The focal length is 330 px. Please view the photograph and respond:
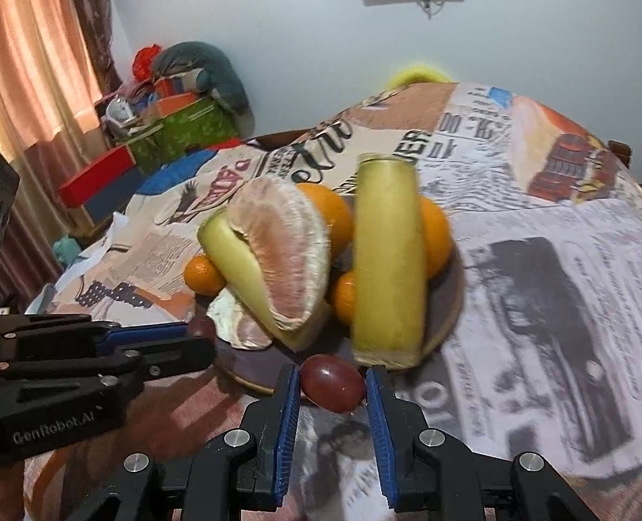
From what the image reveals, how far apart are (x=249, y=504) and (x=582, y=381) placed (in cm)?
17.8

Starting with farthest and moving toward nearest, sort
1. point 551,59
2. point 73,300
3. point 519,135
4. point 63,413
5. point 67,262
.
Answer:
point 67,262 > point 551,59 > point 519,135 > point 73,300 > point 63,413

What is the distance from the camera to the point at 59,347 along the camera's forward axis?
0.417 feet

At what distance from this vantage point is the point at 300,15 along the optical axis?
1.205 m

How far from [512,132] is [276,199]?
17.05 inches

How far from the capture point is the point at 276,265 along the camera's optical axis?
17.7 centimetres

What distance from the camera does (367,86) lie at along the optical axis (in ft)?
4.408

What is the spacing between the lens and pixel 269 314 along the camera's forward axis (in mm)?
186

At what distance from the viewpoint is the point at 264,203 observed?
0.193 metres

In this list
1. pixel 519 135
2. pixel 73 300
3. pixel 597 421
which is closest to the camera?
pixel 597 421

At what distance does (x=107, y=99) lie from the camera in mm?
1489

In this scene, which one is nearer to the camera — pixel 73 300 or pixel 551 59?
pixel 73 300

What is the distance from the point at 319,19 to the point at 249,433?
5.211ft

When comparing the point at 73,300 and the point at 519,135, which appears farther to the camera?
the point at 519,135

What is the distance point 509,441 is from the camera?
12.1cm

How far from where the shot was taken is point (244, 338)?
203mm

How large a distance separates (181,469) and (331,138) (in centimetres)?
49.5

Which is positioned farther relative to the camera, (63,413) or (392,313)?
(392,313)

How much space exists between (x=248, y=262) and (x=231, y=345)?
5.6cm

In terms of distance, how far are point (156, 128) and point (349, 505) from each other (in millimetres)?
1659

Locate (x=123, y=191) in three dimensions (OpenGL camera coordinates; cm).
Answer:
(-68.5, 25.9, -99.7)

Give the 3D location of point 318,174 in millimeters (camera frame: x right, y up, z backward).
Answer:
(-3, 121, -452)

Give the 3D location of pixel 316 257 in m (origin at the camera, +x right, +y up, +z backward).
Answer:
(-0.002, 0.002, -0.174)
